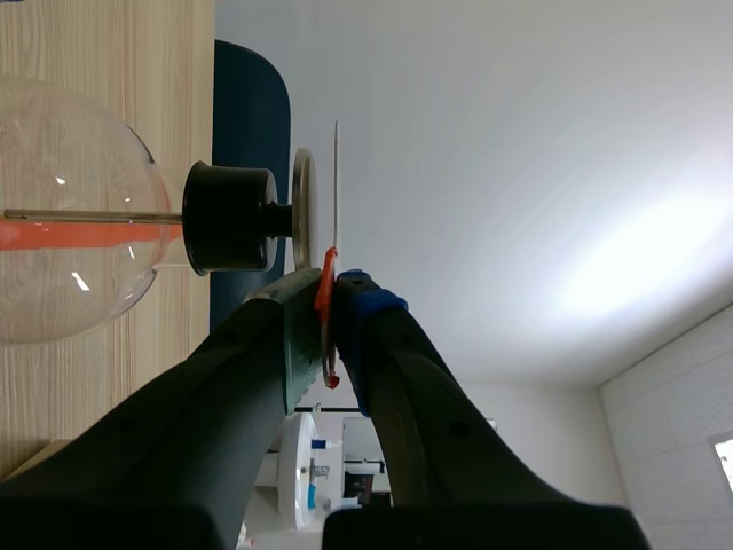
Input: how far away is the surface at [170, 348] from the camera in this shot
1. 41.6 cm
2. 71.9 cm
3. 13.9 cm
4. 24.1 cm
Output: 1
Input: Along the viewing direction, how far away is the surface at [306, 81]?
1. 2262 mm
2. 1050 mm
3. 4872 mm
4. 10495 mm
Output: 2
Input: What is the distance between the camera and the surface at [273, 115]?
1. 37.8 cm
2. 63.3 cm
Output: 2
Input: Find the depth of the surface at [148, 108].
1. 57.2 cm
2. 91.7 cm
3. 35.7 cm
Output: 3
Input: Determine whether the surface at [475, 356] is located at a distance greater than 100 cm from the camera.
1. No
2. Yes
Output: 2
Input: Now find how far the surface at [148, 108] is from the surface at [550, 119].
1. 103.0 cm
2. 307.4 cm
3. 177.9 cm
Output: 1
